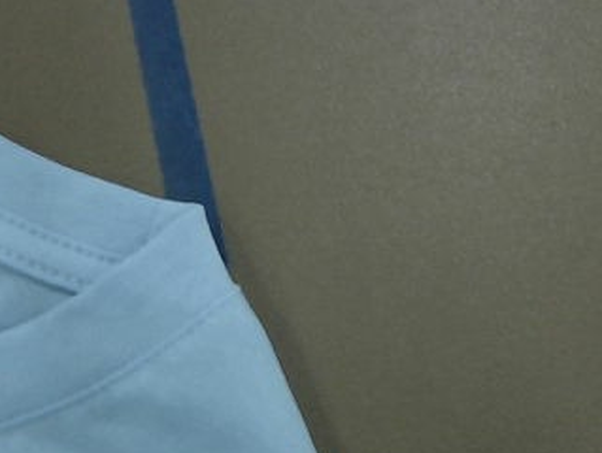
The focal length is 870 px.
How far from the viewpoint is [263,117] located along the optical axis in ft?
0.623

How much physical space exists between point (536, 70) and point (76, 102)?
100 millimetres

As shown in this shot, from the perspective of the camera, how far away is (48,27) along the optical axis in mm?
198

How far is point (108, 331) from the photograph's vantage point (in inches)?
6.75

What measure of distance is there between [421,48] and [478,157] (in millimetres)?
28

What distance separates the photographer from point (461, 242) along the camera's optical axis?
0.588 ft

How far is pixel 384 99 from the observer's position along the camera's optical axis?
191 mm

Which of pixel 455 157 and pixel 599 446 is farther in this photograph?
pixel 455 157

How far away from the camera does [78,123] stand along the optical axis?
19.0 cm

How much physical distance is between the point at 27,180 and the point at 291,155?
56mm

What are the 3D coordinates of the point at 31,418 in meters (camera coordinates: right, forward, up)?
(-0.052, 0.167, -0.037)

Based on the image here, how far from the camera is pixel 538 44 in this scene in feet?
0.637

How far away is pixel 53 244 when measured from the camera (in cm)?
18.0

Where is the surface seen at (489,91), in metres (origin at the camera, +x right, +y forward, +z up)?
(0.041, 0.191, 0.029)

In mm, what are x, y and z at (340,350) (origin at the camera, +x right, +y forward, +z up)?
(8, 172, -25)

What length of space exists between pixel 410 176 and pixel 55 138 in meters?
0.076

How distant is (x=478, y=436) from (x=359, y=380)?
25 millimetres

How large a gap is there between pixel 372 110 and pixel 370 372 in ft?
0.188

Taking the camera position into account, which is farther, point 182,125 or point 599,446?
point 182,125

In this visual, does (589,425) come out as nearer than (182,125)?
Yes

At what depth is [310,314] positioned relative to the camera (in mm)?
175
